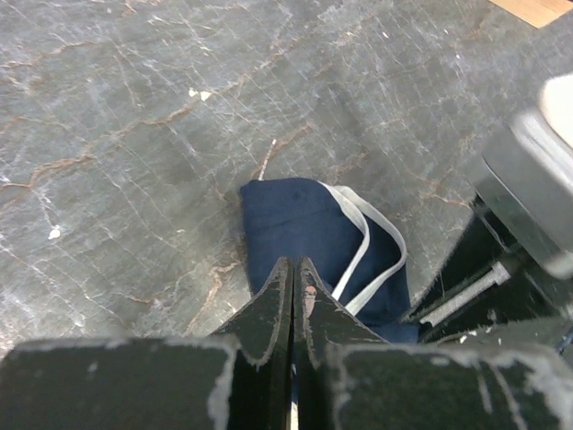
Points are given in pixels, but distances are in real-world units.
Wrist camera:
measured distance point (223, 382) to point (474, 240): 16.2 cm
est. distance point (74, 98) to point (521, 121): 20.3 cm
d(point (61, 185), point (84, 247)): 3.2 cm
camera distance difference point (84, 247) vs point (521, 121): 9.2 cm
